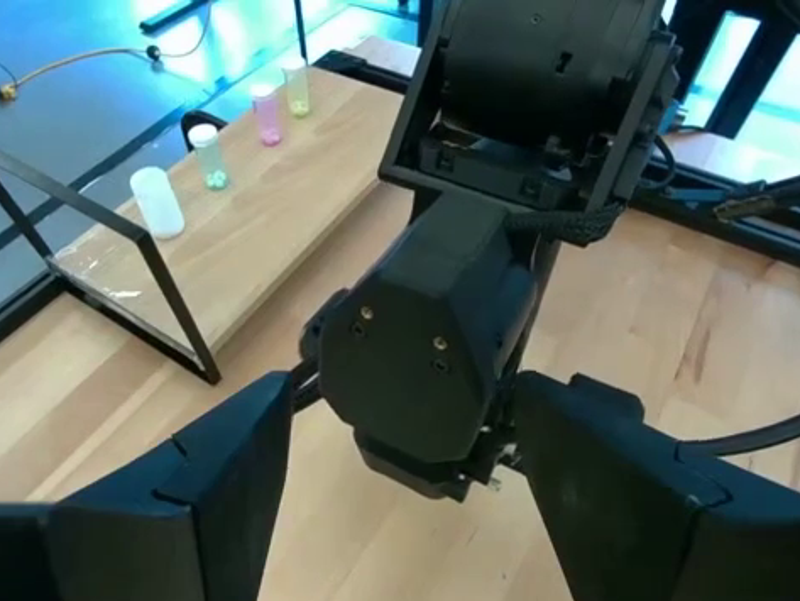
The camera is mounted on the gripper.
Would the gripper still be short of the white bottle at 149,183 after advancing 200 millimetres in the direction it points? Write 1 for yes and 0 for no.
1

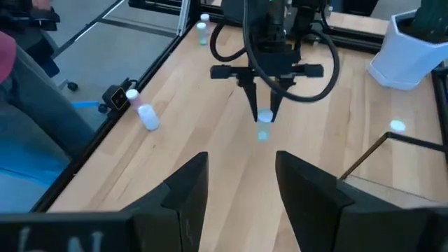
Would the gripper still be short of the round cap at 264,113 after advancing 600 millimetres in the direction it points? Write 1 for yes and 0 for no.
0

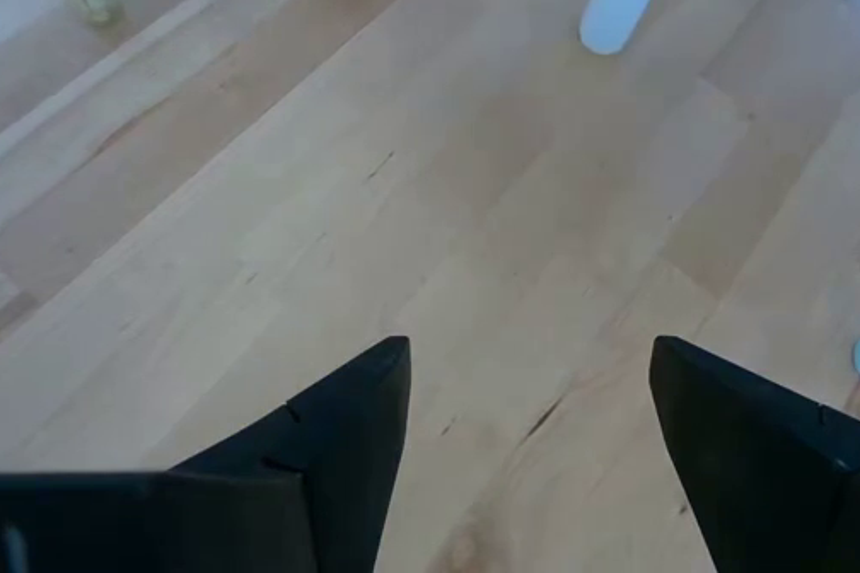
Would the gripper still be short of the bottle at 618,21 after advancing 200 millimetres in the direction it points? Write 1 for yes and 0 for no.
1

